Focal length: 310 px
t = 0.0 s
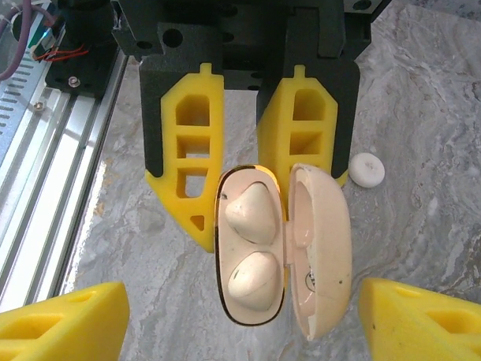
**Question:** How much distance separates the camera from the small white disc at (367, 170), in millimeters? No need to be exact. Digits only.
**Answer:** 408

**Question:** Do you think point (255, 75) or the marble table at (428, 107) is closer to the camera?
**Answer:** point (255, 75)

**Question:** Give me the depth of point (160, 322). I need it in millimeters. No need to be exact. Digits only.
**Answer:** 309

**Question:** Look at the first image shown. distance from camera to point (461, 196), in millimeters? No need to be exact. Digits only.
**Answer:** 449

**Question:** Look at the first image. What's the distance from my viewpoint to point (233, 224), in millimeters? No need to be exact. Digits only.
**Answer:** 93

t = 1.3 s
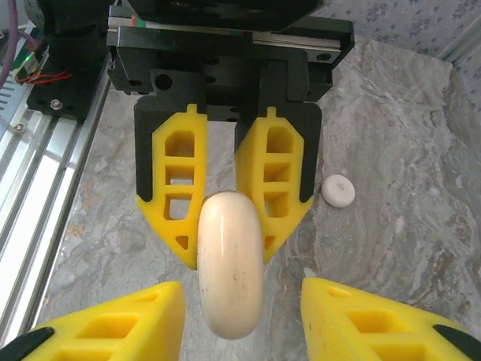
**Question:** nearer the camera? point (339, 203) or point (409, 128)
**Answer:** point (339, 203)

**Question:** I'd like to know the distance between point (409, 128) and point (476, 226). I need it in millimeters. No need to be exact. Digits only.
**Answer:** 199

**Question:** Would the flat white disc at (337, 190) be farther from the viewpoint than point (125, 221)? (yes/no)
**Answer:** yes

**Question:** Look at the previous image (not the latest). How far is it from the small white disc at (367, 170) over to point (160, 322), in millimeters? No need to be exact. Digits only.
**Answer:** 310

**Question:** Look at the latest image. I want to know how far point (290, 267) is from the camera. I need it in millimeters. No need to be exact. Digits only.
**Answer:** 387

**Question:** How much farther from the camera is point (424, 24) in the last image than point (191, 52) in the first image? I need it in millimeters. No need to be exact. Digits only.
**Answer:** 602

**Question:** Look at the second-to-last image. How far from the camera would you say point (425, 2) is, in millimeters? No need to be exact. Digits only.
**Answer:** 655

